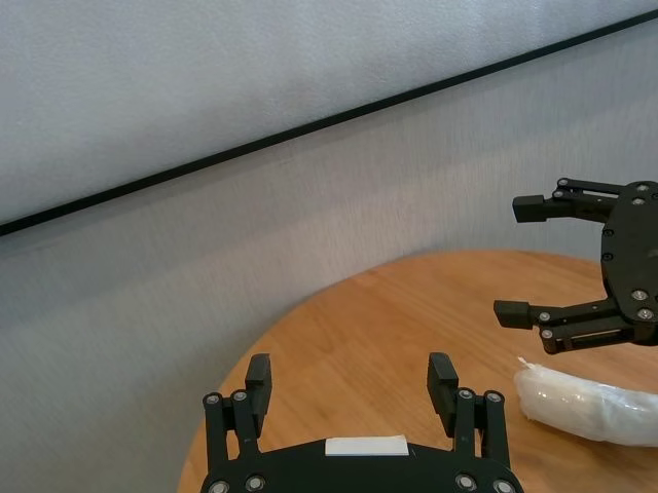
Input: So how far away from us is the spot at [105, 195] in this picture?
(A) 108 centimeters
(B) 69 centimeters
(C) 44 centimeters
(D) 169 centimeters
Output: C
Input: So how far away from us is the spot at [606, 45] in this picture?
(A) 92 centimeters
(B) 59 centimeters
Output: B
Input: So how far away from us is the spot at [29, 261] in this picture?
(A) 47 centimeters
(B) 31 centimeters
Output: A
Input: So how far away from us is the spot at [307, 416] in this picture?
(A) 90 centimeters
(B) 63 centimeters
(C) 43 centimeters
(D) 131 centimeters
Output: C
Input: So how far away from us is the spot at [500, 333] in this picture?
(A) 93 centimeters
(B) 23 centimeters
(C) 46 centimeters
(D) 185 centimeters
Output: C
